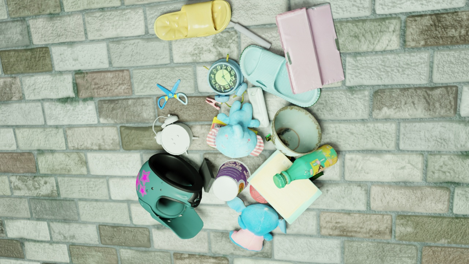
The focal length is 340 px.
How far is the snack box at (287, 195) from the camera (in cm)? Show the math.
Edges: (262, 163), (307, 208)
Physical size parallel to the image plane ≈ 20.0 cm
Apparent size = √((307 - 262)² + (208 - 163)²) = 64 px
Distance from the camera = focal length × physical size / apparent size = 340 × 20.0 / 64 = 106.2 cm
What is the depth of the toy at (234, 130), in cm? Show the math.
Edges: (236, 100), (235, 158)
Physical size parallel to the image plane ≈ 17.9 cm
Apparent size = √((236 - 235)² + (158 - 100)²) = 58 px
Distance from the camera = focal length × physical size / apparent size = 340 × 17.9 / 58 = 104.9 cm
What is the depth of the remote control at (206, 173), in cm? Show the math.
Edges: (204, 158), (209, 190)
Physical size parallel to the image plane ≈ 10.9 cm
Apparent size = √((209 - 204)² + (190 - 158)²) = 32 px
Distance from the camera = focal length × physical size / apparent size = 340 × 10.9 / 32 = 115.8 cm
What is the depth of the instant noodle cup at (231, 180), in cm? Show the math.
Edges: (239, 160), (223, 201)
Physical size parallel to the image plane ≈ 14.3 cm
Apparent size = √((239 - 223)² + (201 - 160)²) = 44 px
Distance from the camera = focal length × physical size / apparent size = 340 × 14.3 / 44 = 110.5 cm
